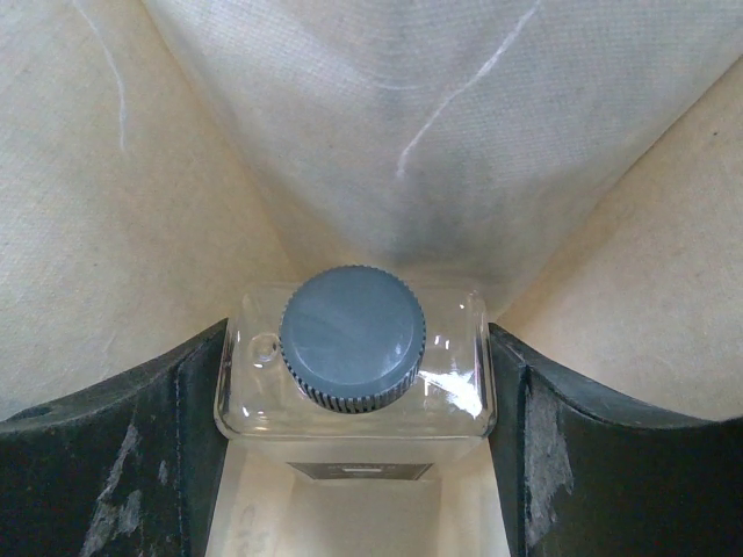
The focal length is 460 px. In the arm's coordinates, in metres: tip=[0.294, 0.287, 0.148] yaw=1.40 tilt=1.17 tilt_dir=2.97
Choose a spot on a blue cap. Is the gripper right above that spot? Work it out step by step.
Blue cap: at (352, 322)
Going straight down, the gripper lands at: (370, 326)
Error right in the image ≈ -0.004 m
Error up in the image ≈ -0.008 m
Image right, in the arm's axes = (cos(yaw), sin(yaw)) = (cos(1.40), sin(1.40)) = (0.170, 0.985)
Image up, in the arm's axes = (-sin(yaw), cos(yaw)) = (-0.985, 0.170)
Move = error right × image right + error up × image up = -0.004 × (0.170, 0.985) + (-0.008) × (-0.985, 0.170) = (0.007, -0.005) m
Goal = tip + move = (0.294, 0.287) + (0.007, -0.005) = (0.301, 0.282) m
Distance to move = √(0.007² + (-0.005)²) = 0.009 m
Lined up (within 0.02 m)? 0.009 < 0.02, so yes
